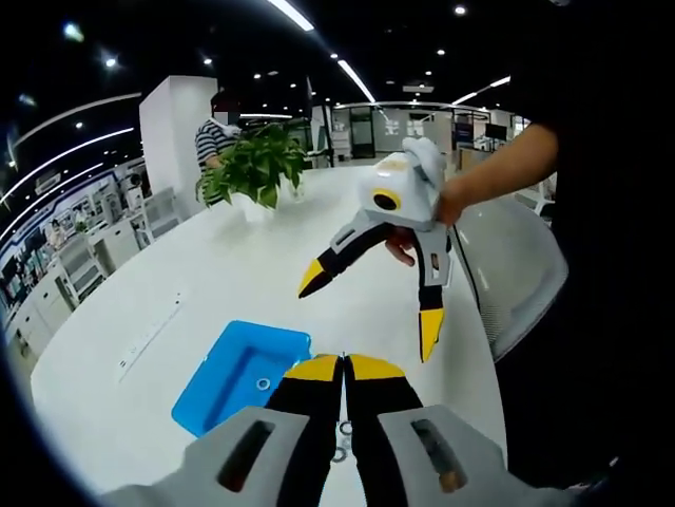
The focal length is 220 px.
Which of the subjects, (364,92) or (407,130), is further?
(407,130)

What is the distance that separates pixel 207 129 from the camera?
1.180 meters

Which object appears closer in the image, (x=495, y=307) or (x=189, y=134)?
(x=495, y=307)

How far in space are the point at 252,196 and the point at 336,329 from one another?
51.1 cm

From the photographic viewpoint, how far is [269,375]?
0.249 metres

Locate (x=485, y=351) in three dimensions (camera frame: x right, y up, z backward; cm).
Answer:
(19.9, -13.4, -24.1)

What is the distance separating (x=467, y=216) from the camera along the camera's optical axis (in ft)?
1.673

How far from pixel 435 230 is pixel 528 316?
18.1 centimetres

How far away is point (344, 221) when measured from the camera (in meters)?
0.693

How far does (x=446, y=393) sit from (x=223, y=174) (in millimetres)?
795

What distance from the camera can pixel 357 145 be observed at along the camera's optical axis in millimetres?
5623

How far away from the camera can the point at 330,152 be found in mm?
2010

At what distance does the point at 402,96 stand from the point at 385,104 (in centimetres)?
54.3

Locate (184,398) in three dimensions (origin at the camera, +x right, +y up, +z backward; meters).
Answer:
(-0.177, -0.161, -0.162)

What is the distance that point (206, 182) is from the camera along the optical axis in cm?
61.5

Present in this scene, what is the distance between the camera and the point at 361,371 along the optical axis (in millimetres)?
89

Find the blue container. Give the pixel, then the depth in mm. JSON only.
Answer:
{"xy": [227, 381], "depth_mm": 231}
